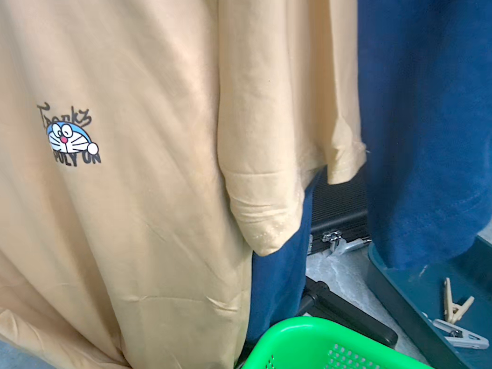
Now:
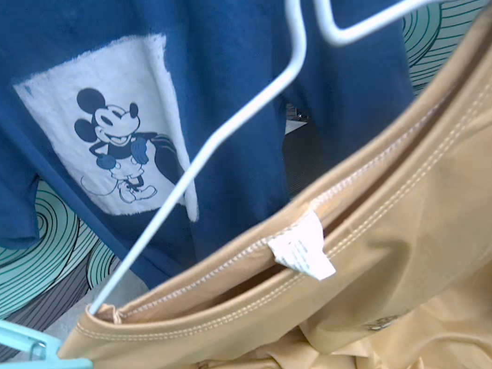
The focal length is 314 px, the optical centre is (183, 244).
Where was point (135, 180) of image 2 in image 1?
hidden
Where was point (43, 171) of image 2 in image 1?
hidden
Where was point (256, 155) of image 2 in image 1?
hidden
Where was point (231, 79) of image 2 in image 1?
hidden
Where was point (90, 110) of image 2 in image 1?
hidden
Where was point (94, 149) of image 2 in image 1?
hidden
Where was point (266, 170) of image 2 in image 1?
hidden
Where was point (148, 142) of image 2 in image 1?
hidden
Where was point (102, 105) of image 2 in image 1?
hidden
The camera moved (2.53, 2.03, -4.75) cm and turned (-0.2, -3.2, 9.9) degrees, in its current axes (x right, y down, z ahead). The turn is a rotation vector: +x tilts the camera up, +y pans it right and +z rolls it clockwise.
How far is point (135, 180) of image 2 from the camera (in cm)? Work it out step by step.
In image 1: hidden, so can't triangulate
Depth ≈ 38.3 cm
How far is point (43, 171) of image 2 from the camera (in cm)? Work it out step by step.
In image 1: hidden, so can't triangulate
Depth ≈ 35.7 cm
